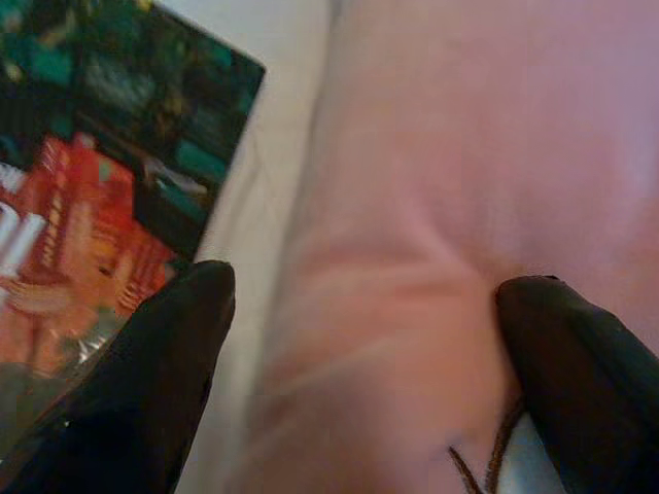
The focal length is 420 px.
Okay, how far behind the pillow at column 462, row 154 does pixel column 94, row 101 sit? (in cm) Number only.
6.2

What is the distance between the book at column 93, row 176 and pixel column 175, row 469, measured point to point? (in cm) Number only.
13.5

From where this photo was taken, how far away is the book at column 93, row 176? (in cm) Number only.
16.5

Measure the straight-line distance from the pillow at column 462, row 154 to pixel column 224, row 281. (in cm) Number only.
6.9

